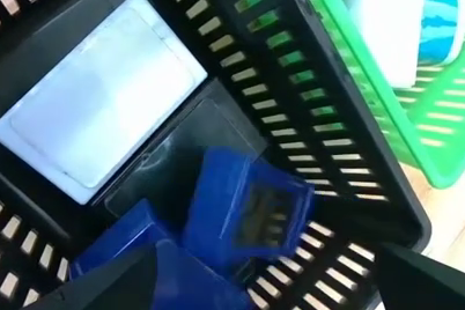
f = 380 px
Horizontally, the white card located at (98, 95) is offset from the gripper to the left.
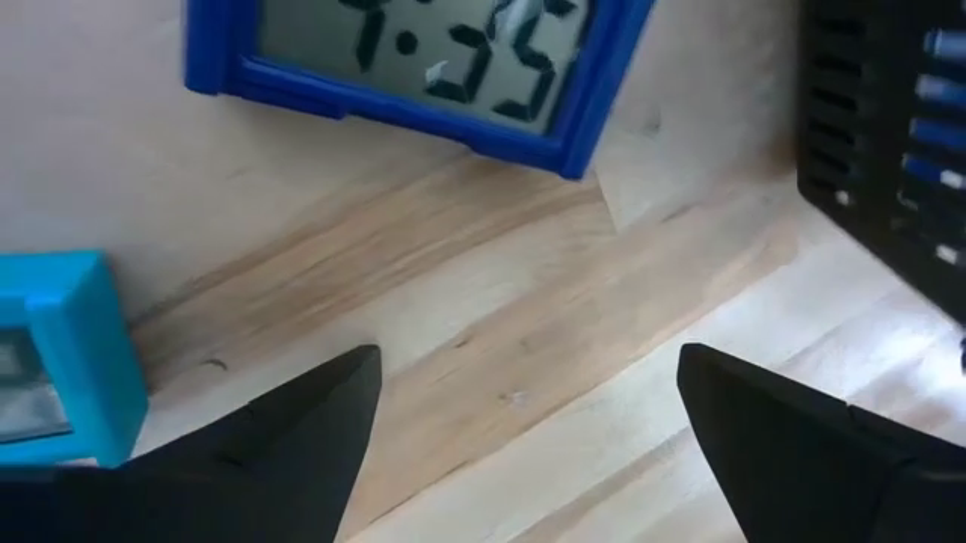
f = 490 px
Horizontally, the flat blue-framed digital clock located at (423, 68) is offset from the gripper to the left.
